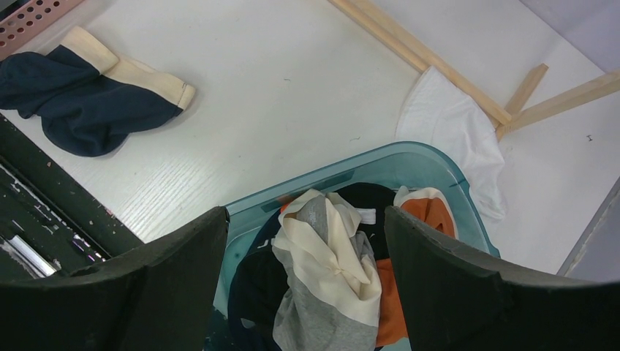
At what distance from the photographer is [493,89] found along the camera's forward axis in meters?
0.51

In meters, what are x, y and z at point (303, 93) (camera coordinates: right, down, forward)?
(-0.008, -0.125, 0.478)

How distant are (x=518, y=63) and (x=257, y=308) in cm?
55.8

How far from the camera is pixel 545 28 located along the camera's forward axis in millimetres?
543

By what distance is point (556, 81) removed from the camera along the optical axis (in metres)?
0.53

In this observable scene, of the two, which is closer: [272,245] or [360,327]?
[360,327]

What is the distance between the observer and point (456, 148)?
459 millimetres

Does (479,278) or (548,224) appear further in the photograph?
(548,224)

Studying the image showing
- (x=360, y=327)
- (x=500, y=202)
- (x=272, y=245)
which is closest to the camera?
(x=360, y=327)

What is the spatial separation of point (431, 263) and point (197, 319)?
80 millimetres

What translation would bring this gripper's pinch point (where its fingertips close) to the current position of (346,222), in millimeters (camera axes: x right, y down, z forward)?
(44, 34, 202)

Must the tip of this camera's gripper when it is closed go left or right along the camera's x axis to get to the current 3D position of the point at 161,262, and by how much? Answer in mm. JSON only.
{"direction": "left", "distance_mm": 37}

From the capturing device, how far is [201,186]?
44.3 cm

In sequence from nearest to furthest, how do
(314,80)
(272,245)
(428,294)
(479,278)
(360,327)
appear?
1. (479,278)
2. (428,294)
3. (360,327)
4. (272,245)
5. (314,80)

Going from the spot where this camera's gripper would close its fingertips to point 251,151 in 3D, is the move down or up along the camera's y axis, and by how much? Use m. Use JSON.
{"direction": "up", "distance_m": 0.053}

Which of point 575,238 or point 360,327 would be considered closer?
point 360,327

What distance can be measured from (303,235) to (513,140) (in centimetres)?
39.4

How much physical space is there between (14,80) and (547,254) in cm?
76.7

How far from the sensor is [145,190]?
1.426ft

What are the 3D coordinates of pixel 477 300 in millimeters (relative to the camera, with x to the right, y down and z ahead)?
(37, 27, 69)

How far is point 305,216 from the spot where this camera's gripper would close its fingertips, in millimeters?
203

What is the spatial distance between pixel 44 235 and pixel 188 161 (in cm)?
20.5

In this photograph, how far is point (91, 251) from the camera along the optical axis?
1.352 ft

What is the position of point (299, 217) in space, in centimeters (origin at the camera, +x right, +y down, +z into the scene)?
(-1.0, 4.5, 35.3)

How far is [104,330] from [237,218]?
324mm

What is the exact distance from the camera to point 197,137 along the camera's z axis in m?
0.45

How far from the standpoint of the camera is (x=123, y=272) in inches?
2.82
